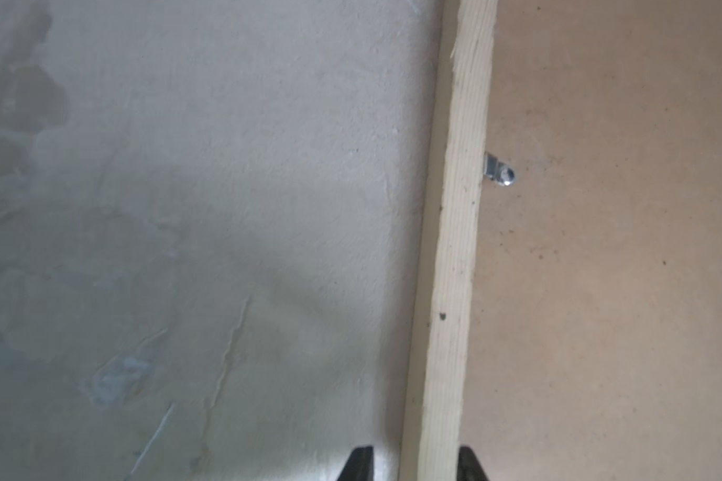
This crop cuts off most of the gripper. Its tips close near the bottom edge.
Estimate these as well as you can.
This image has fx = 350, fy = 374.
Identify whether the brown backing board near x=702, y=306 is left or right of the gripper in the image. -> right
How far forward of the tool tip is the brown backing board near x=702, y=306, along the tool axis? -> about 77mm
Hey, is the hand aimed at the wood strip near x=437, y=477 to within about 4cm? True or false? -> true
